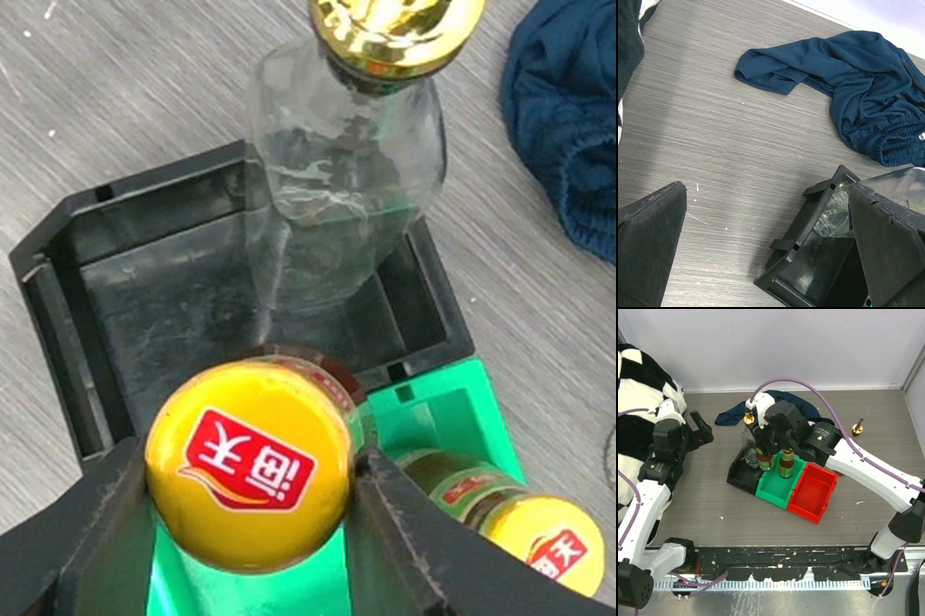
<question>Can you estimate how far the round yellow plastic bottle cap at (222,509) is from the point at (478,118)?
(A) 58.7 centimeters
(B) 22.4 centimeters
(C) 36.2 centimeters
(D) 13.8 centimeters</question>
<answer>(C) 36.2 centimeters</answer>
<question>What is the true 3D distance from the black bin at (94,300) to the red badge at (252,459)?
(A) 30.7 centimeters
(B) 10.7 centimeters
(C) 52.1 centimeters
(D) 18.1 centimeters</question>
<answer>(A) 30.7 centimeters</answer>
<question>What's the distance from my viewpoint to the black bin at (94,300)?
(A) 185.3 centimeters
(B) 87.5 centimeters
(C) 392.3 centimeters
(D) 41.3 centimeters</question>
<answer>(D) 41.3 centimeters</answer>
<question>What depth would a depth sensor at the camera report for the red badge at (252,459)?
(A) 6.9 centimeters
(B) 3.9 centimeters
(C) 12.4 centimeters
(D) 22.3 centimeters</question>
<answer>(C) 12.4 centimeters</answer>
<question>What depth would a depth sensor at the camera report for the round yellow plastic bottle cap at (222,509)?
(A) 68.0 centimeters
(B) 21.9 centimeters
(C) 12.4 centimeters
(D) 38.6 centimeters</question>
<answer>(C) 12.4 centimeters</answer>
